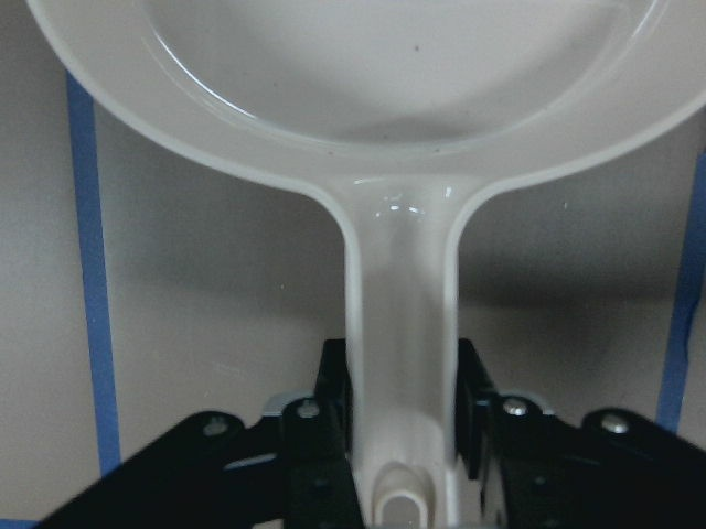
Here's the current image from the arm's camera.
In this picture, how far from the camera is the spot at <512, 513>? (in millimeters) 79
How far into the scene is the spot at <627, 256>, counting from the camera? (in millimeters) 203
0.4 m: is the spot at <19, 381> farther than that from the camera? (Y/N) N
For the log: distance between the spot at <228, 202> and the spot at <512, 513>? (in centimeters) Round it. 16
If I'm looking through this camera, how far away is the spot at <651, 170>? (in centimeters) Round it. 20
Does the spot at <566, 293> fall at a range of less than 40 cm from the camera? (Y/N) Y
